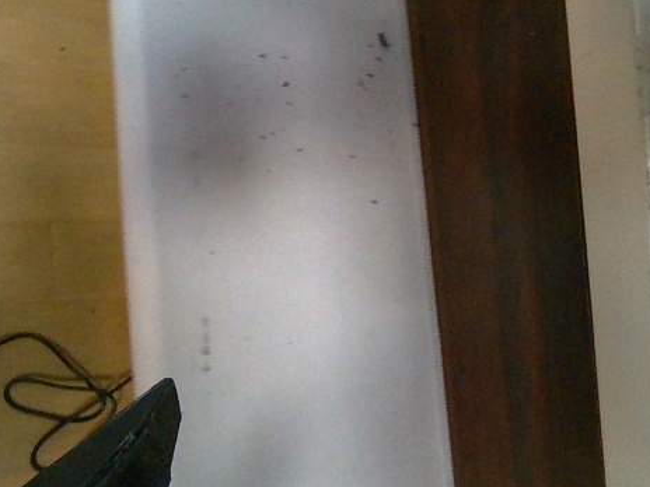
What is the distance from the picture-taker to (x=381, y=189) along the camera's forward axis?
9.82 inches

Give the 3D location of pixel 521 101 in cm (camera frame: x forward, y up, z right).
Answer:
(18.5, 4.7, 6.6)

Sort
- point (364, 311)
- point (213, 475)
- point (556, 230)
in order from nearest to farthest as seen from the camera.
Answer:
point (556, 230), point (213, 475), point (364, 311)

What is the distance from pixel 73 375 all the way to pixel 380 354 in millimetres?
782

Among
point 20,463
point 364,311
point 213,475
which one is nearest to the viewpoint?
point 213,475

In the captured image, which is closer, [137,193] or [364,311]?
[137,193]

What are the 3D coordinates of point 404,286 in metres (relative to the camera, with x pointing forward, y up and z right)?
(0.248, -0.019, 0.036)

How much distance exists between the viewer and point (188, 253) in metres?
0.217

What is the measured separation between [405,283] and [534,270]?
7.4cm

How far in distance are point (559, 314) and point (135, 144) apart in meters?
0.164

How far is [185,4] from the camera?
228 millimetres

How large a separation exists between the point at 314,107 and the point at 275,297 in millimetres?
83

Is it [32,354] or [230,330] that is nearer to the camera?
[230,330]

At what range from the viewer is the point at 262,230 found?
9.00 inches

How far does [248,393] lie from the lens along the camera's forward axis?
21.9 centimetres

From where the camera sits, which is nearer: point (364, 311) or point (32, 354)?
point (364, 311)

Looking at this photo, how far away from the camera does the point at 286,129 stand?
0.777 feet

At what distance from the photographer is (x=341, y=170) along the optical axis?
24.4 cm

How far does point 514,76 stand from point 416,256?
0.303 ft

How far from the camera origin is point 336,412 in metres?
0.231

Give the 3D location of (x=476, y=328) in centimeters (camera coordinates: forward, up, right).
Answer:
(21.7, -3.4, 6.0)

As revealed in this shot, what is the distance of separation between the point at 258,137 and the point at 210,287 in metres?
0.064

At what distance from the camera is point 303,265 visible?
23.3cm
